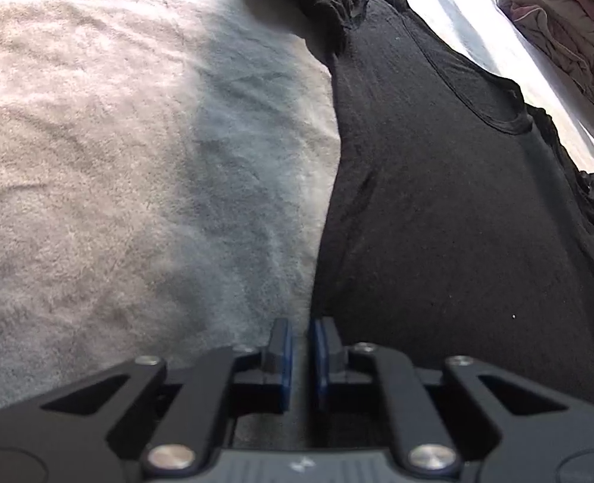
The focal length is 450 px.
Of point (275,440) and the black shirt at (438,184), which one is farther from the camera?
The black shirt at (438,184) is more distant.
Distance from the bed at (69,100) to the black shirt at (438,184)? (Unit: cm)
Around 22.8 centimetres.
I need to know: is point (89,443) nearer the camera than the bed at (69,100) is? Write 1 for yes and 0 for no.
1
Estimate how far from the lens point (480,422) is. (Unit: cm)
About 7.5 centimetres from the camera.
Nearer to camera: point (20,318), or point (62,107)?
That's point (20,318).
